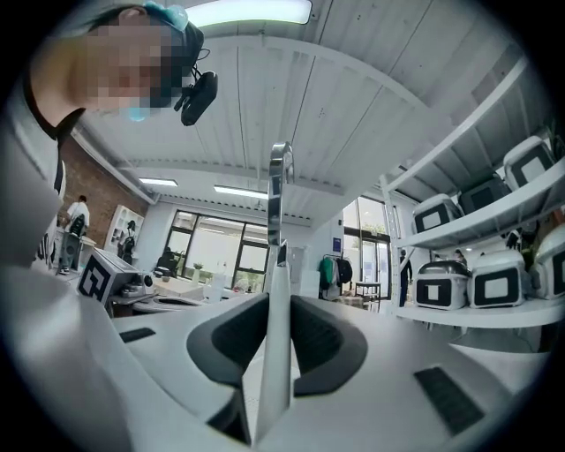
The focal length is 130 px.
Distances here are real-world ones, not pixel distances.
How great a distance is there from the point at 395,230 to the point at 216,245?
3859mm

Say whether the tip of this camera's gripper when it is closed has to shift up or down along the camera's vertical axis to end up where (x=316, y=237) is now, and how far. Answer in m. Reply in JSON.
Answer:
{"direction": "down", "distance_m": 0.276}

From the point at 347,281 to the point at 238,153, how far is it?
137.43 inches

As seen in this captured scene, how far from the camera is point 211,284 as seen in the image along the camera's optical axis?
9.142ft

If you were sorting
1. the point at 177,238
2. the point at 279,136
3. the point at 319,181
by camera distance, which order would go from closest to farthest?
the point at 279,136 < the point at 319,181 < the point at 177,238

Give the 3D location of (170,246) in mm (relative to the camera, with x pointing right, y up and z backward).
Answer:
(-3296, -609, -3241)

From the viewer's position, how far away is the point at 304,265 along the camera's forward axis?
10.257ft

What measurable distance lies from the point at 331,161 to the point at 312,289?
260.1 cm

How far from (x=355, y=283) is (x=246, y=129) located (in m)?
3.967

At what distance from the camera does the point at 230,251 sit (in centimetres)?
354.8

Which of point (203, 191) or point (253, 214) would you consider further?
point (253, 214)

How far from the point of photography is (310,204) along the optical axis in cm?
306.4

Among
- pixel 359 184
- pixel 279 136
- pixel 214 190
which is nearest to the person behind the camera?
pixel 279 136

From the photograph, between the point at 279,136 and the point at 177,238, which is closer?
the point at 279,136

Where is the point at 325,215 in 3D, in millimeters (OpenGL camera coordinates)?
(992, 239, -3026)

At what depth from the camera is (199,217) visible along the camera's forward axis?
3.663 metres

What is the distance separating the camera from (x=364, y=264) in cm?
360.6

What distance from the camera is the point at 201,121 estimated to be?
1318 mm

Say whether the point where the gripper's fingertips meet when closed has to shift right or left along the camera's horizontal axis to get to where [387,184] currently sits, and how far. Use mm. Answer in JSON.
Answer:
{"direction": "right", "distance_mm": 789}

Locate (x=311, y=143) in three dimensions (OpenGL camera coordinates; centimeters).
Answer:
(37.5, 109.2, -158.1)

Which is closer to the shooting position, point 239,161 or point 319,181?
point 239,161

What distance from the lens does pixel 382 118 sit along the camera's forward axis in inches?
40.90

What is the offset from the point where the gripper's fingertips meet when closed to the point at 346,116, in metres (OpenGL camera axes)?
(0.709, 1.267, -1.036)

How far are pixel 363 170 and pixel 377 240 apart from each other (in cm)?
313.0

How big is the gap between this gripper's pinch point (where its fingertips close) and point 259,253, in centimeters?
367.7

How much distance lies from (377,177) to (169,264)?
363.6cm

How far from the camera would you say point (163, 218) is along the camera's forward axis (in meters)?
3.233
